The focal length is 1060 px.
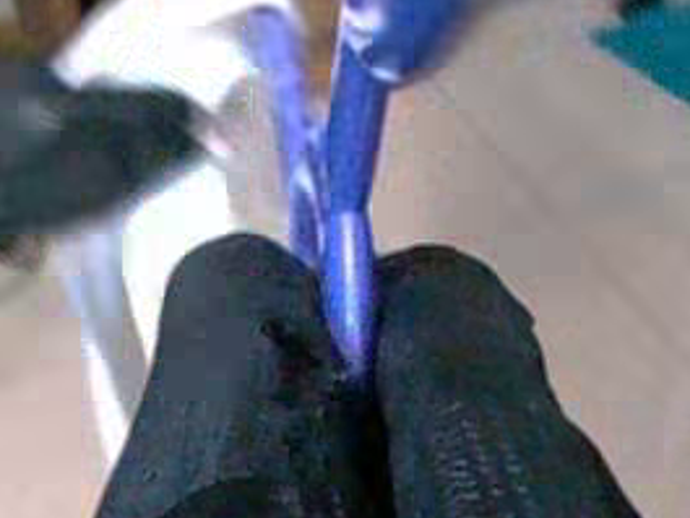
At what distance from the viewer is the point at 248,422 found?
0.07 meters

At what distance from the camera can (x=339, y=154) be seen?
84 mm

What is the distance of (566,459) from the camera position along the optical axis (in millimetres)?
69

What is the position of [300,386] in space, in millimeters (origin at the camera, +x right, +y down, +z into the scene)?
(-3, 9, 74)

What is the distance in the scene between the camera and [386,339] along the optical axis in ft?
0.27

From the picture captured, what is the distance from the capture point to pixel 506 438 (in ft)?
0.23

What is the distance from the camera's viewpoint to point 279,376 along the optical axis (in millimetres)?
73

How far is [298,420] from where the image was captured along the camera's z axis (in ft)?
0.23

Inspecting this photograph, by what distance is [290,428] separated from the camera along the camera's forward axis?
7.0 cm

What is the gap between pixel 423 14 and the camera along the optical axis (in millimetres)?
70

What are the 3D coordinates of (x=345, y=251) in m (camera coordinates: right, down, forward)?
(0.000, -0.001, 0.085)

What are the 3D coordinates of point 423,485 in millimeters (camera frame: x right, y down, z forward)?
(5, 14, 67)
